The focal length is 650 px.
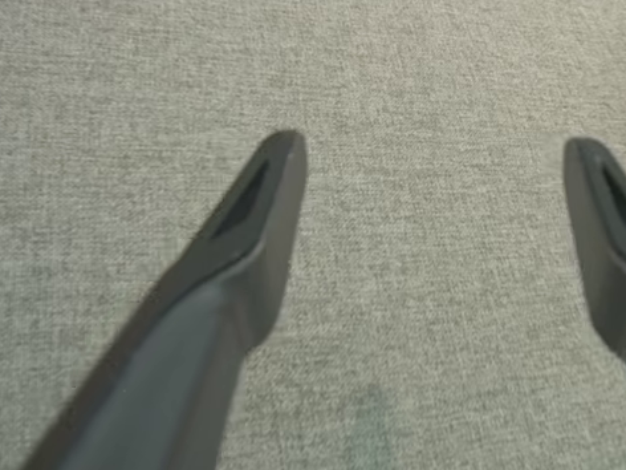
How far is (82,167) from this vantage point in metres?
0.162

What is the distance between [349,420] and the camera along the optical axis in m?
0.153

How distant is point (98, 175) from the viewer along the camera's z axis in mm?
162

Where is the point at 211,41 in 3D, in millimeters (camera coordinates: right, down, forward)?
(-30, -56, 189)

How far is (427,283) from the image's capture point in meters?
0.172

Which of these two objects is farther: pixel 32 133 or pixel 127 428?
pixel 32 133

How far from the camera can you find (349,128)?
0.187 m

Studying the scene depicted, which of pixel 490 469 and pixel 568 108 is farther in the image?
pixel 568 108

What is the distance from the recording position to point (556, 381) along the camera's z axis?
16.9 centimetres

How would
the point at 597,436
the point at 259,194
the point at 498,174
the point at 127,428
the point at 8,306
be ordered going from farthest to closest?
the point at 498,174 → the point at 597,436 → the point at 8,306 → the point at 259,194 → the point at 127,428

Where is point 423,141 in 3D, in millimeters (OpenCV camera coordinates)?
(33, -28, 192)

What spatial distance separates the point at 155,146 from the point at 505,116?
0.111 m

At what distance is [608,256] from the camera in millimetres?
83

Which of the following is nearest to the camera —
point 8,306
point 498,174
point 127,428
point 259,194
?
point 127,428

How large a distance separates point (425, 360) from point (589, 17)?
0.562 feet

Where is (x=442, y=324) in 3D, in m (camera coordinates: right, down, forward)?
(0.033, 0.023, 0.168)

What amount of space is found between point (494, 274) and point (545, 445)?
44mm

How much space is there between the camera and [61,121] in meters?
0.165

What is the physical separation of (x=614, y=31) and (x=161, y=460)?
9.83 inches

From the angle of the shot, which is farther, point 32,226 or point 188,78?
point 188,78

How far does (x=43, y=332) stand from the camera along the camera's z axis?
145 millimetres

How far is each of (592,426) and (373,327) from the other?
0.063 meters

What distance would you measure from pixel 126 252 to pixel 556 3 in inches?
7.65
